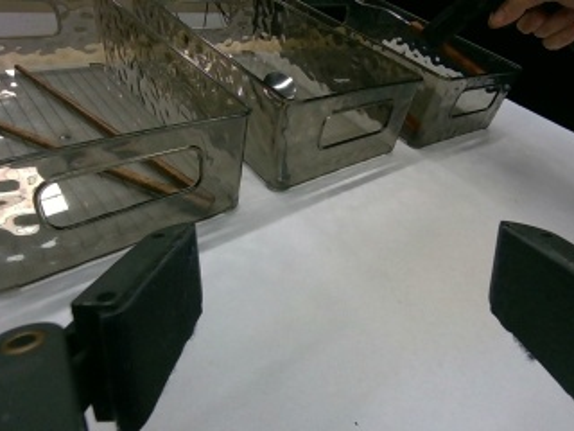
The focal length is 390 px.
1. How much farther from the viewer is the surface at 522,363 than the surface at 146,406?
around 0.146 m
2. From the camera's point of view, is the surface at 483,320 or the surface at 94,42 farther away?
the surface at 94,42
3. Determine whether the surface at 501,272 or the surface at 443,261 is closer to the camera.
the surface at 501,272
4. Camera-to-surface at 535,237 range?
around 0.083 m
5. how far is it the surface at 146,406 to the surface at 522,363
around 0.225 m
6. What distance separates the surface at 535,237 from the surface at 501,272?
around 0.013 m
